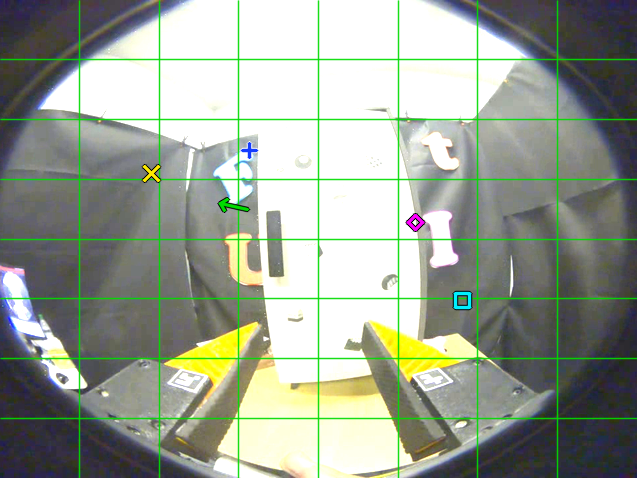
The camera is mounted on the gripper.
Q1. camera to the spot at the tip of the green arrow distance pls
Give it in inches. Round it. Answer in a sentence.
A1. The estimated depth of the spot at the tip of the green arrow from the camera is 48 inches.

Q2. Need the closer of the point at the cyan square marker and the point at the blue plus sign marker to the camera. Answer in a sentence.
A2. Out of the point at the cyan square marker and the point at the blue plus sign marker, closest to the camera is the point at the cyan square marker.

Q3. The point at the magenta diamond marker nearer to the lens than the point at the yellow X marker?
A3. Yes.

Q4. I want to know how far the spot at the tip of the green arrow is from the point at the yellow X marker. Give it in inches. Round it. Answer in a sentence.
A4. The actual distance between the spot at the tip of the green arrow and the point at the yellow X marker is close to 19 inches.

